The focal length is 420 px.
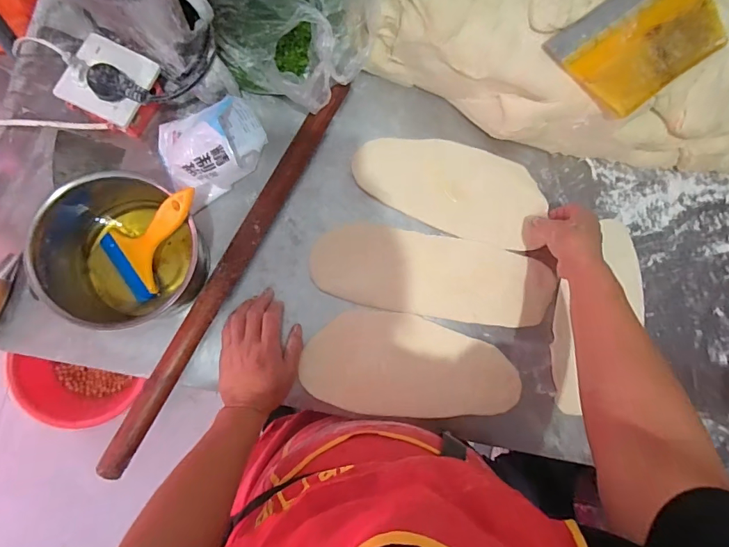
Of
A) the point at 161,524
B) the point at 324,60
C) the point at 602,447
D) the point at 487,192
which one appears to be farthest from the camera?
the point at 487,192

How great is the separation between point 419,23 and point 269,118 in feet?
0.727

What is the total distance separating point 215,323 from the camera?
50.9 cm

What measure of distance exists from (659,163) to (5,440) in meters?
1.587

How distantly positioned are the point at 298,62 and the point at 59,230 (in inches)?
13.24

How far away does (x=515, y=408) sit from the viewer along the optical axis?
0.561 meters

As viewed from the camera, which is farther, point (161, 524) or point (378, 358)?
point (378, 358)

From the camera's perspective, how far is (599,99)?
49.8cm

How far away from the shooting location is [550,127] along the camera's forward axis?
21.08 inches

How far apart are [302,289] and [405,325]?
14.2 cm

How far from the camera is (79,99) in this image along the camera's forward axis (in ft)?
1.540

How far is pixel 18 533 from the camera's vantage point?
1.099 meters

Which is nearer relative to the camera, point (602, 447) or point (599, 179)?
point (602, 447)

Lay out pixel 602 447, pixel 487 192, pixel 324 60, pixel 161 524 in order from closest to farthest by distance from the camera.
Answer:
1. pixel 161 524
2. pixel 602 447
3. pixel 324 60
4. pixel 487 192

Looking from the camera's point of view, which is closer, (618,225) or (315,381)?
(315,381)

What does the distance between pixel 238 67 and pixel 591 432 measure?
1.826 feet

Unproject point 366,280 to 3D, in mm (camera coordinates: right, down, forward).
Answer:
(3, 10, 542)

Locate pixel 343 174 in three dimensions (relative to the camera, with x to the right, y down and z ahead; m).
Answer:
(-0.028, -0.132, 0.553)

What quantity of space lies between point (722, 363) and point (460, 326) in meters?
0.387

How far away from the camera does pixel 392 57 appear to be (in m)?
0.546

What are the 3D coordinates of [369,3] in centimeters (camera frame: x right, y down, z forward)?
(0.6, -32.0, 49.3)

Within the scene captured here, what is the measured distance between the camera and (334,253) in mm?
536

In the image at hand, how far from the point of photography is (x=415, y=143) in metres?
0.570
